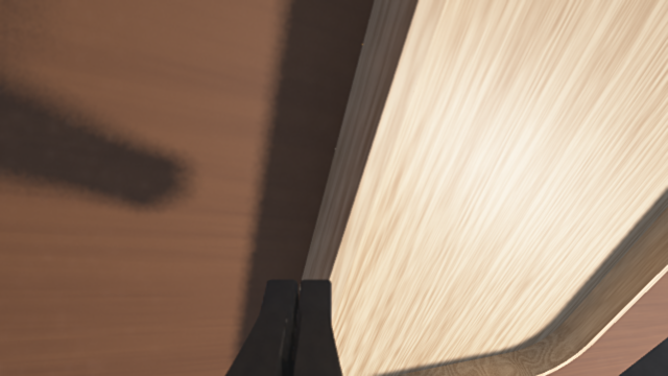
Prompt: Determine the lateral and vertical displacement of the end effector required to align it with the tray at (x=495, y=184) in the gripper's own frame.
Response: Right: 7.9 centimetres and up: 1.1 centimetres

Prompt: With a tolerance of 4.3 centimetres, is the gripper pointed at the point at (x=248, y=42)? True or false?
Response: False

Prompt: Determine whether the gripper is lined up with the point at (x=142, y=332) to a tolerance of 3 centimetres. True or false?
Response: False

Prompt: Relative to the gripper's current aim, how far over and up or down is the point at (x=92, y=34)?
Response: Left: 4.6 centimetres and up: 7.4 centimetres

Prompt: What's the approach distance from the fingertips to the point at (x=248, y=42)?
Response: Roughly 1.9 centimetres

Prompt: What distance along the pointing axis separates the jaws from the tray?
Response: Roughly 5.6 centimetres

